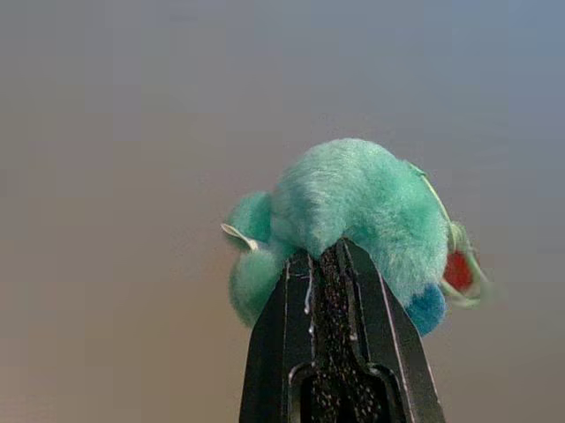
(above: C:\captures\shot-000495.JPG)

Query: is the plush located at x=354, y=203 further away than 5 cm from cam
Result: yes
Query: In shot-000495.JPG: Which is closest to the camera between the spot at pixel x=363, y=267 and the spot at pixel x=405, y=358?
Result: spot at pixel x=405, y=358
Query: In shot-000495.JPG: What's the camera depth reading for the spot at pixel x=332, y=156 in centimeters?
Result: 11.4
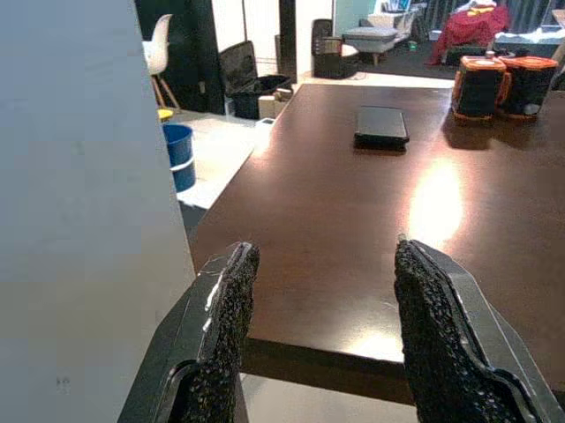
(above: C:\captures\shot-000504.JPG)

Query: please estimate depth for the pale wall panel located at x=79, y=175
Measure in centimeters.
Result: 15.7
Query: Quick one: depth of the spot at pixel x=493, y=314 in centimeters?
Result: 7.2
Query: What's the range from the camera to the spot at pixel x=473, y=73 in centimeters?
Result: 55.8
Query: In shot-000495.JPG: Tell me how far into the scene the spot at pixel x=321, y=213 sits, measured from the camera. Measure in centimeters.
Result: 10.1
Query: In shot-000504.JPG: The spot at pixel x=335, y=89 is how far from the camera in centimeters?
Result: 78.3
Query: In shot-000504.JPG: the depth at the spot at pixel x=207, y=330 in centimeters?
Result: 7.3
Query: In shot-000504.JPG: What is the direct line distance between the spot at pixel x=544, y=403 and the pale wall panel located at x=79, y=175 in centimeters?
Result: 16.9
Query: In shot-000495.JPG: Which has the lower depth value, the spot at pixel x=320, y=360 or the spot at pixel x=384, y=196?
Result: spot at pixel x=320, y=360
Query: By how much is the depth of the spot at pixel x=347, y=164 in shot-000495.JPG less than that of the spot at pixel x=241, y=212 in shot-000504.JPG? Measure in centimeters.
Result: 27.0
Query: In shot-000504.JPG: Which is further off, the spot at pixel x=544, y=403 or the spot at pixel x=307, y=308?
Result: spot at pixel x=307, y=308
